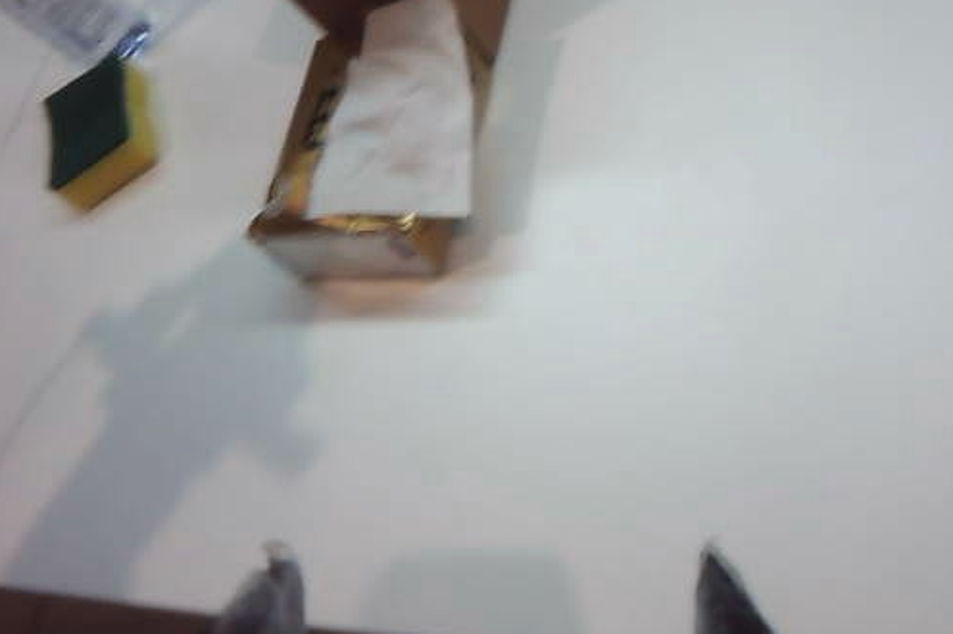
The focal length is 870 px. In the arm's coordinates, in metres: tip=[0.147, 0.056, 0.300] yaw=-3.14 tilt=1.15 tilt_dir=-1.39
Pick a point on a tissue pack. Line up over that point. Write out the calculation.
Tissue pack: at (373, 166)
Where the gripper would land: below the image
Gap right in the image ~ -0.204 m
Gap up in the image ~ 0.249 m
Image right, in the arm's axes = (cos(yaw), sin(yaw)) = (cos(-3.14), sin(-3.14)) = (-1.000, -0.002)
Image up, in the arm's axes = (-sin(yaw), cos(yaw)) = (0.002, -1.000)
Move = gap right * image right + gap up * image up = -0.204 * (-1.000, -0.002) + 0.249 * (0.002, -1.000) = (0.204, -0.249) m
New position = tip + move = (0.147, 0.056) + (0.204, -0.249) = (0.351, -0.193) m
Length of the move = sqrt(0.204**2 + (-0.249)**2) = 0.322 m
Lined up to begin with (within 0.02 m)? 0.322 >= 0.02, so no
